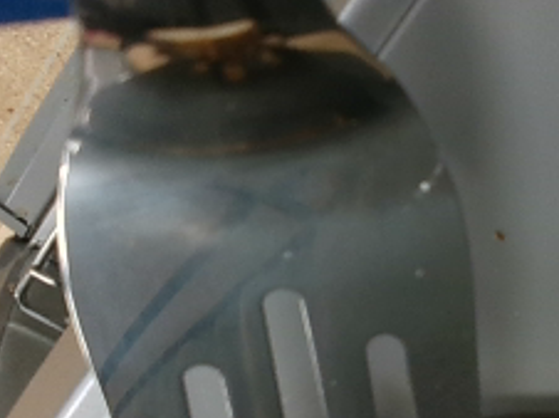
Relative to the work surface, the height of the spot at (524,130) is 0.0 cm.
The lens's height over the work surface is 13.5 cm.
